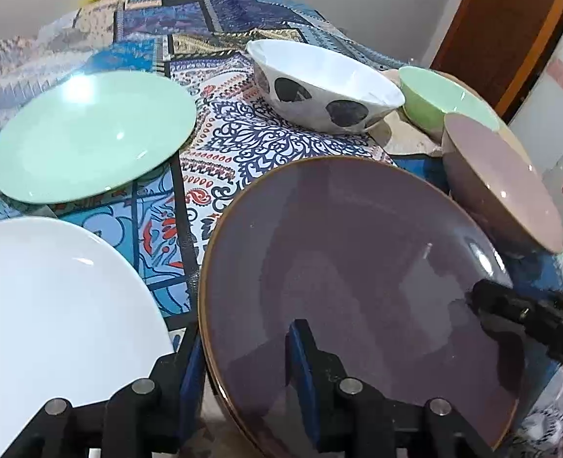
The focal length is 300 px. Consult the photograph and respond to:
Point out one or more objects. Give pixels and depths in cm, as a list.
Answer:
- mint plate (93, 132): 20.4 cm
- purple plate (357, 290): 14.9 cm
- white plate (20, 344): 9.7 cm

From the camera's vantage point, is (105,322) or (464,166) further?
(464,166)

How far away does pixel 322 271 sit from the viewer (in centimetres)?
14.9

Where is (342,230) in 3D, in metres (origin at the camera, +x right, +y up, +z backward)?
(0.034, -0.001, -0.165)

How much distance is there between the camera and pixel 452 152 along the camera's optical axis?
0.20 m

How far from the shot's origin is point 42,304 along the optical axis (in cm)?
11.2

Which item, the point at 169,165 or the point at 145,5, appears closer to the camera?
the point at 169,165

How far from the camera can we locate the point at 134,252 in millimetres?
151

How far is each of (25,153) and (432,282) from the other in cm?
31.5

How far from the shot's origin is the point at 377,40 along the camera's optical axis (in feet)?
5.52

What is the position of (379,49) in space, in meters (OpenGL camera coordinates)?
(0.710, 1.256, -1.752)

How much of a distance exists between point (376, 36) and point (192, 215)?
2092mm

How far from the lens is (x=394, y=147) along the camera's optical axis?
0.26 meters

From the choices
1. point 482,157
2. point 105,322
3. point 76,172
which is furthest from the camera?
point 482,157

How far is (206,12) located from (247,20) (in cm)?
11.2

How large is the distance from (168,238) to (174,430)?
114mm

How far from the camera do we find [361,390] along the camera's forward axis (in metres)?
0.07

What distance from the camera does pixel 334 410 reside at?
0.213 feet
